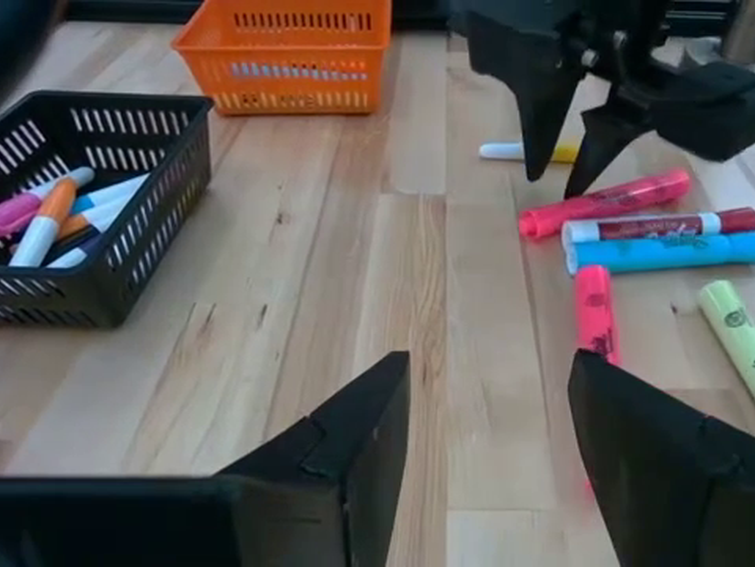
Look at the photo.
Prompt: What's the left-right separation from the fingertips to the black basket located at 126,134? Roughly is fine.
Response: Left: 211 millimeters.

Prompt: How far is the blue marker located at 640,254 beyond where the jaws currently end, along the gripper axis? Roughly is fine.
Response: 171 millimeters.

Prompt: How far away along the pointing direction is the black basket located at 126,134 from the gripper fingertips? Roughly is fine.
Response: 232 millimeters.

Prompt: What's the depth of the pink marker located at 651,191 in this frame? Roughly is fine.
Response: 318 millimeters.

Prompt: how far is the orange basket located at 283,55 in front of gripper along the direction its pointing
Roughly is fine.
Response: 298 millimeters.

Prompt: For alignment with the orange basket located at 283,55, would you move the gripper left or right?
Response: Left.

Prompt: Operator question: how far should I jog the arm left/right and up/down to center on the pink marker located at 651,191? Roughly is fine.
Response: Right: 117 millimeters, then up: 4 millimeters.

